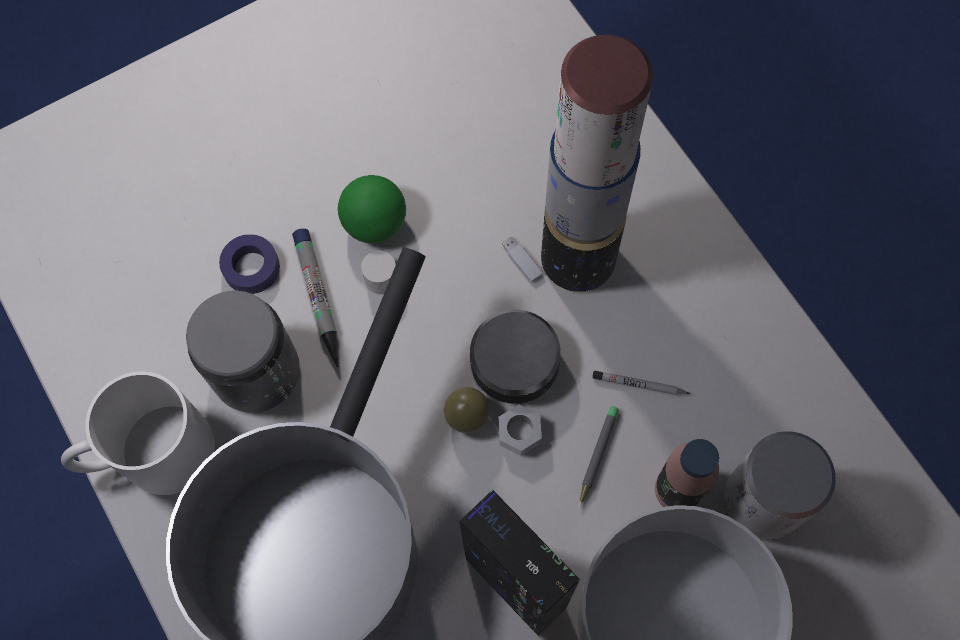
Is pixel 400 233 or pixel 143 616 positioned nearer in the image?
pixel 400 233

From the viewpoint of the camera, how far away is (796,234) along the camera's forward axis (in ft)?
6.963

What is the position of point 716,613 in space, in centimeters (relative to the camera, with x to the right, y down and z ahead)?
(20.9, 25.9, 103.1)

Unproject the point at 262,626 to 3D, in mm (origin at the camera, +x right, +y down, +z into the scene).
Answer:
(-193, 271, 1033)

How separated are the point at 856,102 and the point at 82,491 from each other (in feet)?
5.169

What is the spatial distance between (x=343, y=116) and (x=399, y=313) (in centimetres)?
30.7

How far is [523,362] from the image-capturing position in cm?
108.1

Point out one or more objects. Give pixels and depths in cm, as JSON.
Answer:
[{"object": "pot", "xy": [300, 520], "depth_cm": 106.5}, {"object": "marker", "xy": [316, 291], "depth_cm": 112.8}]

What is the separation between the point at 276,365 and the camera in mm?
1029

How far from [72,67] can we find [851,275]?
152.6cm

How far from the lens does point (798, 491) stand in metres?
0.960

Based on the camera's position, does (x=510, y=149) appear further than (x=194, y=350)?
Yes

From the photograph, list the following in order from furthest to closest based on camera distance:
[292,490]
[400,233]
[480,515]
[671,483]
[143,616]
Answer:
[143,616] > [400,233] > [292,490] > [671,483] > [480,515]

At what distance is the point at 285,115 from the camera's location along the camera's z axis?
121.5 centimetres

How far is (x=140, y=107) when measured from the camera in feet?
4.006

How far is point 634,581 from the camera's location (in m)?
1.041

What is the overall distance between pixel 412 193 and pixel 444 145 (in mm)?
63

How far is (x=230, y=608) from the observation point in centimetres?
103.9
